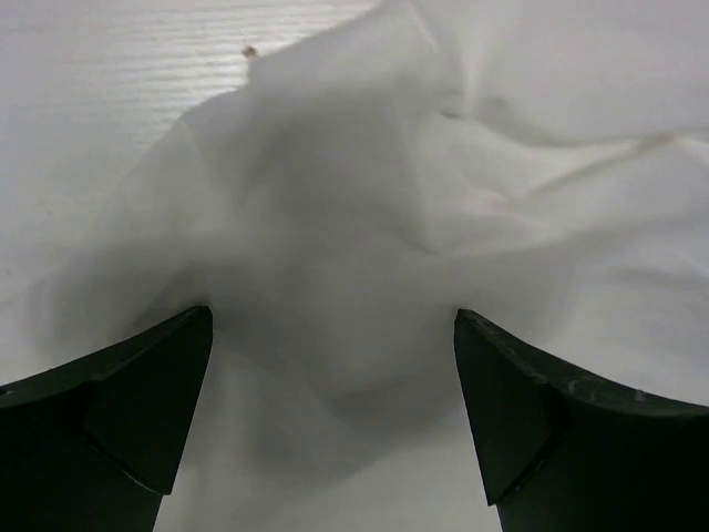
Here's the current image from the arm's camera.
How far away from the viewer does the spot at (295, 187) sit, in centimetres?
~13.9cm.
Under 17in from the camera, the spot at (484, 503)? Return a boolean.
True
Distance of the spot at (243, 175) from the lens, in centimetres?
~13.9cm.
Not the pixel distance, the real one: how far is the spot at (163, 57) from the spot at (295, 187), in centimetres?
~5.5cm.
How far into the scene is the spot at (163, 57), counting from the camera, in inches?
~5.1in.
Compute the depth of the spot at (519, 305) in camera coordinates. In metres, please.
~0.157m.
